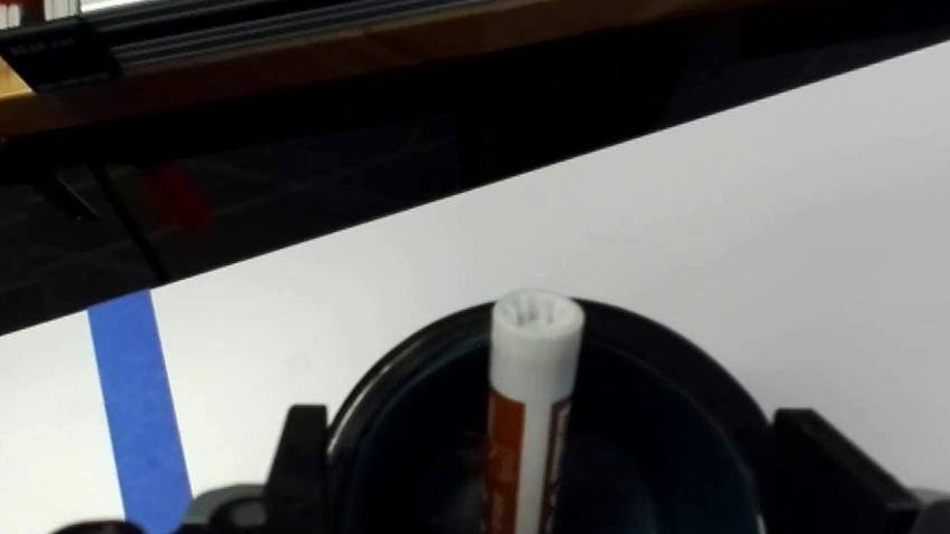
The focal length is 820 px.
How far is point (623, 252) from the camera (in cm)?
27.8
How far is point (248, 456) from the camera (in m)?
0.28
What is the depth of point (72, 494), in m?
0.28
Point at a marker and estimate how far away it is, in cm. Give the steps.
Location: (524, 475)
Edge pixels: (485, 451), (560, 460)
Apparent size = √((560 − 485)² + (460 − 451)²) = 76 px
Physical size ≈ 1.7 cm
Depth = focal length × physical size / apparent size = 820 × 1.7 / 76 = 18.3 cm
